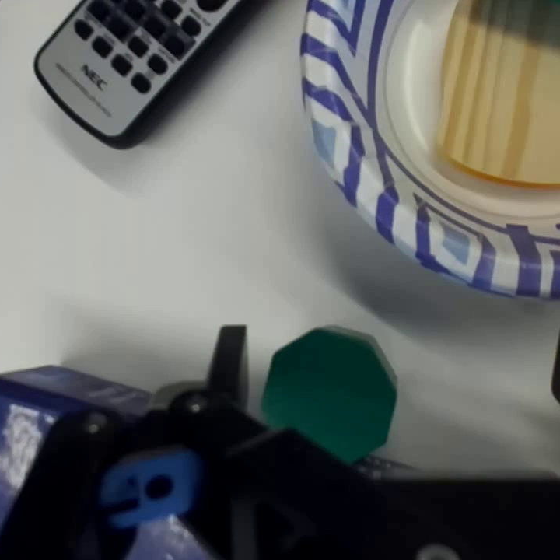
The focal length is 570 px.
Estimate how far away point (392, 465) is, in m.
0.19
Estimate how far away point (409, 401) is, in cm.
20.1
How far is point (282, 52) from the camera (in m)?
0.21
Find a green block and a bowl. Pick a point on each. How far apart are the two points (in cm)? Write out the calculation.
Green block: pixel (334, 393), depth ≈ 17.1 cm
Bowl: pixel (521, 268), depth ≈ 16.1 cm
Offset across the image ≈ 6.4 cm
Depth offset = 17.1 - 16.1 = 1.0 cm
Distance = √(offset across the image² + depth offset²) = √(6.4² + 1.0²) = 6.5 cm
